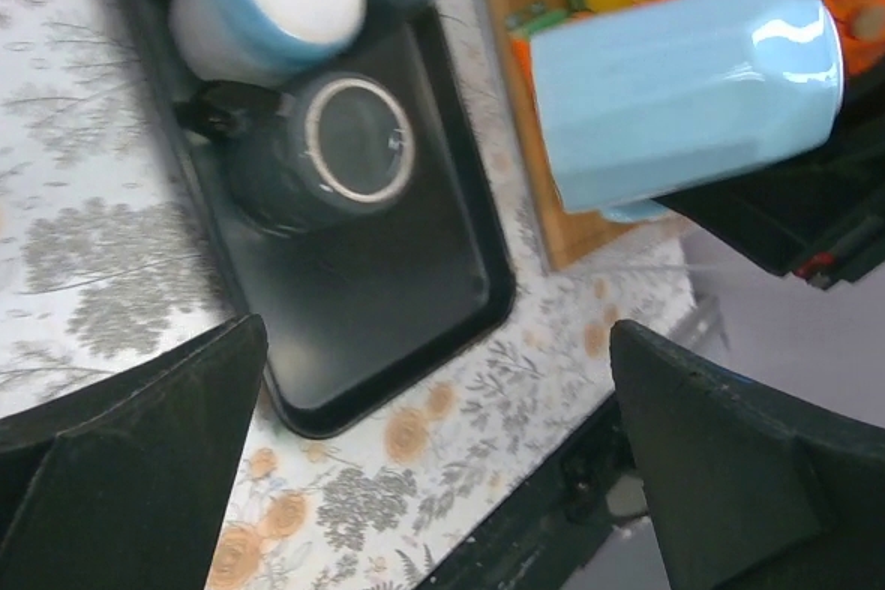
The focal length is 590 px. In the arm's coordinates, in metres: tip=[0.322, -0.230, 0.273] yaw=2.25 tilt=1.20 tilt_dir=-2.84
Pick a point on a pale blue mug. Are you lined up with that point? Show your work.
Pale blue mug: pixel (708, 86)
Where the gripper would land if it went straight down: (132, 343)
Offset right in the picture: about 0.110 m
Offset up in the picture: about 0.094 m
Picture right, in the arm's axes = (cos(yaw), sin(yaw)) = (cos(2.25), sin(2.25)) = (-0.628, 0.778)
Picture up, in the arm's axes = (-sin(yaw), cos(yaw)) = (-0.778, -0.628)
Move = offset right * picture right + offset up * picture up = 0.110 * (-0.628, 0.778) + 0.094 * (-0.778, -0.628) = (-0.142, 0.027) m
New position = tip + move = (0.322, -0.230) + (-0.142, 0.027) = (0.180, -0.203) m
Distance to move = sqrt((-0.142)^2 + 0.027^2) = 0.145 m
Lined up (within 0.02 m)? 0.145 >= 0.02, so no
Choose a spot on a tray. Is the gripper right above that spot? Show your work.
Tray: pixel (371, 301)
Where the gripper would land if it went straight down: (132, 343)
Offset right in the picture: about 0.159 m
Offset up in the picture: about 0.036 m
Picture right, in the arm's axes = (cos(yaw), sin(yaw)) = (cos(2.25), sin(2.25)) = (-0.628, 0.778)
Picture up, in the arm's axes = (-sin(yaw), cos(yaw)) = (-0.778, -0.628)
Move = offset right * picture right + offset up * picture up = 0.159 * (-0.628, 0.778) + 0.036 * (-0.778, -0.628) = (-0.128, 0.101) m
New position = tip + move = (0.322, -0.230) + (-0.128, 0.101) = (0.194, -0.129) m
Distance to move = sqrt((-0.128)^2 + 0.101^2) = 0.163 m
Lined up (within 0.02 m)? 0.163 >= 0.02, so no
